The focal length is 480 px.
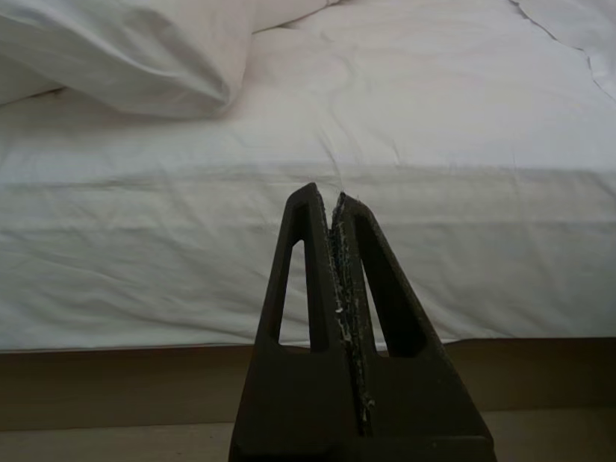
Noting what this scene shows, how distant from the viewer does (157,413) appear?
0.85 m

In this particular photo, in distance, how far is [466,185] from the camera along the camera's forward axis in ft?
1.54

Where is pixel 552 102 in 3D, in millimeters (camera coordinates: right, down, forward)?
(262, -138, 525)

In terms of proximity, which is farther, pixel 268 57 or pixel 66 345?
pixel 268 57

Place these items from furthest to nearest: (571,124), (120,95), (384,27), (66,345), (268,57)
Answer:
(384,27)
(268,57)
(66,345)
(571,124)
(120,95)

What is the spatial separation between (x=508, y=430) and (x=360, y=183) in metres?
0.62

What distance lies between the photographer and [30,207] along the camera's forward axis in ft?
1.56

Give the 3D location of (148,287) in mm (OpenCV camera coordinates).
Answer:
(-174, 62, 523)

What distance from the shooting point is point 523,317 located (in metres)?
0.55

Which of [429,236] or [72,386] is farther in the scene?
[72,386]

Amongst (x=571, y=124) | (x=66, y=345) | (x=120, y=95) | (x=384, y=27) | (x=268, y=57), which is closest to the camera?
(x=120, y=95)

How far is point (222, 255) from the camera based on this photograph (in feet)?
1.63

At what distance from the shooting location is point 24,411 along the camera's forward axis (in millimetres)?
828

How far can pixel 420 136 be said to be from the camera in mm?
483

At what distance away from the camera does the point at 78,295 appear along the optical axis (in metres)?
0.53

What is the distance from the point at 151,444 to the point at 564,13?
952 millimetres

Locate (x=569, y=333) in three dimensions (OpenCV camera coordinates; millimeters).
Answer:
(308, 122, 577)

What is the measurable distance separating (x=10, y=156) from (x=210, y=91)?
0.21 metres

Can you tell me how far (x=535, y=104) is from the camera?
0.52 meters

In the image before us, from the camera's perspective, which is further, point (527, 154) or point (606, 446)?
point (606, 446)

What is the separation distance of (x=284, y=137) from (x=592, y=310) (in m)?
0.40

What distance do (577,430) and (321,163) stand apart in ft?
2.36

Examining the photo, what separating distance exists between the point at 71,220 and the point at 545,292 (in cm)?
50.6
